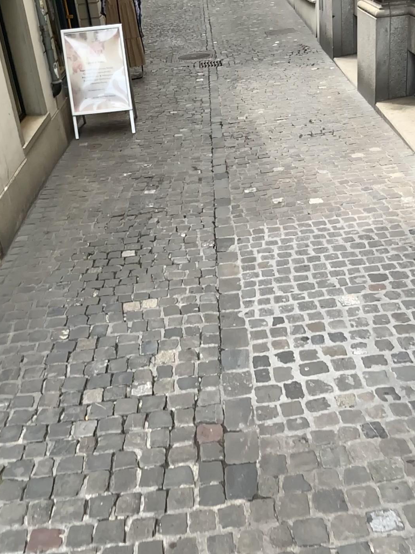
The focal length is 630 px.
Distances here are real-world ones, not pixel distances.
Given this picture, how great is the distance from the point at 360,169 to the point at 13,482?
11.7 feet

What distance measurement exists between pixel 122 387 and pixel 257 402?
0.60 meters

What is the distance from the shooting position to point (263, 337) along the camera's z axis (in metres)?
2.97

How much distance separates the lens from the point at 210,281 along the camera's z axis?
3.53 metres

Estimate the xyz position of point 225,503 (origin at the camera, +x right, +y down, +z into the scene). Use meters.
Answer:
(0.06, 0.74, 2.12)

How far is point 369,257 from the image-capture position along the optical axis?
11.7ft

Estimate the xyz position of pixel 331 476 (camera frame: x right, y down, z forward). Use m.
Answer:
(0.42, 0.68, 2.16)

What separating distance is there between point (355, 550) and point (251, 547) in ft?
1.00

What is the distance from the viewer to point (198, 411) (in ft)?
8.37

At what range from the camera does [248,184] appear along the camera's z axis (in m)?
4.84

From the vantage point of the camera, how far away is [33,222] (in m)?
4.61

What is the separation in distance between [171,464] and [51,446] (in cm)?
48

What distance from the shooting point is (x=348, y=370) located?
2670 millimetres

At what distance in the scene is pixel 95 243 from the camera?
4.17 metres

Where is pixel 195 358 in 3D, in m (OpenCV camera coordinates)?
(-0.05, 0.37, 2.88)

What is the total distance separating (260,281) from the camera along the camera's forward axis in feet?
11.4

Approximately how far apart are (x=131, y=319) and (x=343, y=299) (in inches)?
42.9
